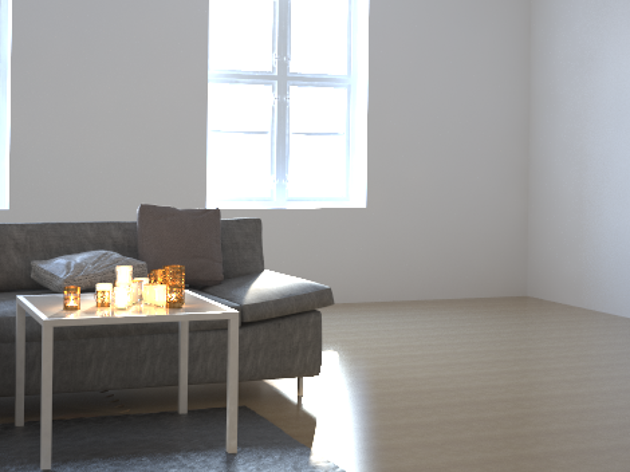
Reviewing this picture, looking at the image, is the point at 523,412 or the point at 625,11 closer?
the point at 523,412

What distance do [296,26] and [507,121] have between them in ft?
5.86

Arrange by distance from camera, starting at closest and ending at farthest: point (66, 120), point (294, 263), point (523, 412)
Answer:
point (523, 412)
point (66, 120)
point (294, 263)

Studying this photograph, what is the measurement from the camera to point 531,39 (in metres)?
9.07

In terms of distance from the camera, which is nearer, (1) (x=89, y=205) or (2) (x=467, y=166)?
(1) (x=89, y=205)

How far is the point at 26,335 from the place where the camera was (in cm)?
479

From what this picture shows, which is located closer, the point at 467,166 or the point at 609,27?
the point at 609,27

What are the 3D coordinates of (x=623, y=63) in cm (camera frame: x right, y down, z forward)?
(211, -117, 795)

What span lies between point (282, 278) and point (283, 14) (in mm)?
3500

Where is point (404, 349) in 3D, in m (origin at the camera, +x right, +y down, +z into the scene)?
(0.50, 0.62, 6.61)

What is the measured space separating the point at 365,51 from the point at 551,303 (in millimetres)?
2306

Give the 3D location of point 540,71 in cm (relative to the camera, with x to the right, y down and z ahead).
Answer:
(173, -125, 895)

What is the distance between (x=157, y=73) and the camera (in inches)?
317

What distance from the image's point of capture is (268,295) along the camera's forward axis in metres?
5.22

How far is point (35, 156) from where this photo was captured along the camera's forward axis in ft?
25.6

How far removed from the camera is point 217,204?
849 centimetres

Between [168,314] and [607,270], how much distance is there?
4.76 m

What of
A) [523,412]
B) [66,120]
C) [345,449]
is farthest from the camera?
[66,120]

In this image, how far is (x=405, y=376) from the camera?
5.81m

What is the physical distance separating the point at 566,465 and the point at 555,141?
196 inches

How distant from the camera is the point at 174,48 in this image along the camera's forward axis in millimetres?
8095

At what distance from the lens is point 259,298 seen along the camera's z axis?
5.19 meters

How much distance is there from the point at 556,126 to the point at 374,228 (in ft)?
5.12
